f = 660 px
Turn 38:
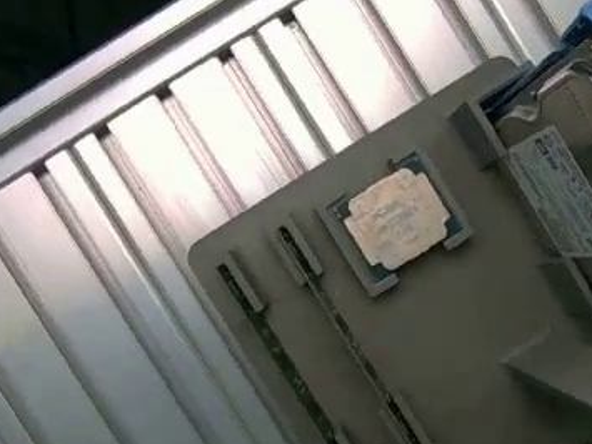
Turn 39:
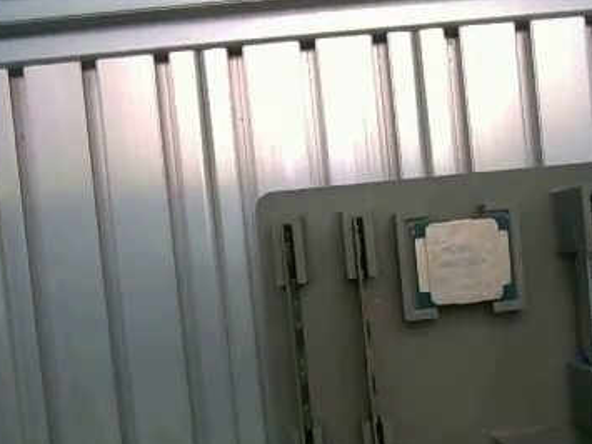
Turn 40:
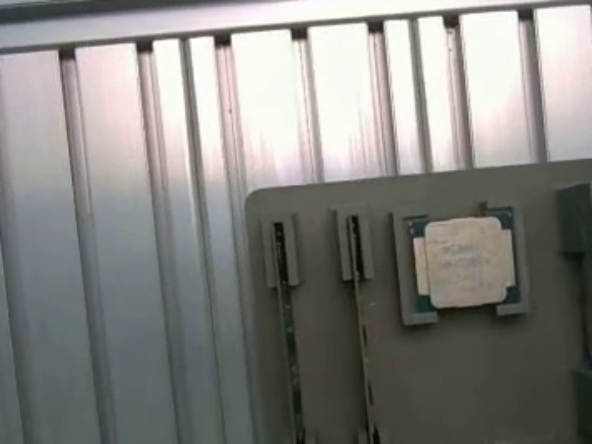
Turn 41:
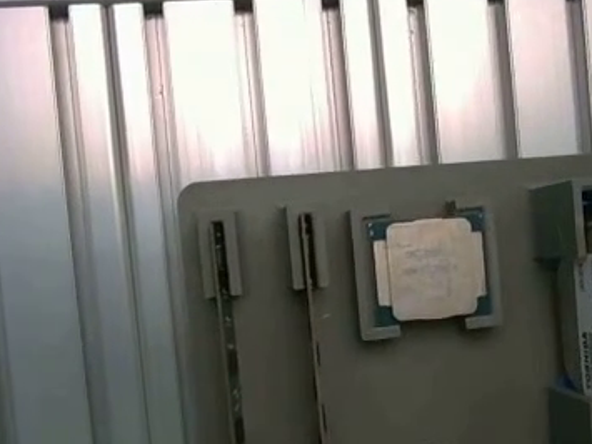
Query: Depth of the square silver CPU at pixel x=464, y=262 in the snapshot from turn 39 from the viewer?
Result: The depth is 33.8cm.
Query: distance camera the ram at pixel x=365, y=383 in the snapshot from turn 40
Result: Close to 32.0cm.
